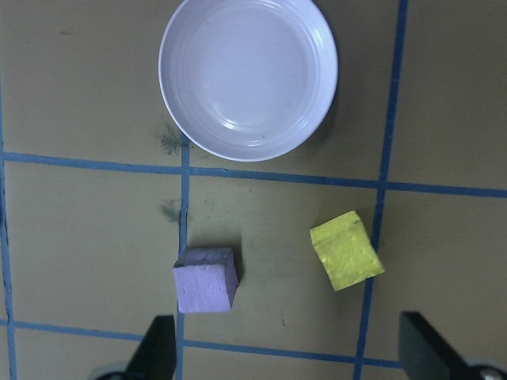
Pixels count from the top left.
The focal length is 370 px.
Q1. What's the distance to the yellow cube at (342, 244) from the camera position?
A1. 39.8 centimetres.

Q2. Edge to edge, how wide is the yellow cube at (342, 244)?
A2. 5.6 centimetres.

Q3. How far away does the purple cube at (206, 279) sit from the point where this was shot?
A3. 41.5 centimetres.

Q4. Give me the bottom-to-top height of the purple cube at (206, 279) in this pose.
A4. 6.0 centimetres.

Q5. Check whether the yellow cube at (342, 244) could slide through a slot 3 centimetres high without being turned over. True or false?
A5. False.

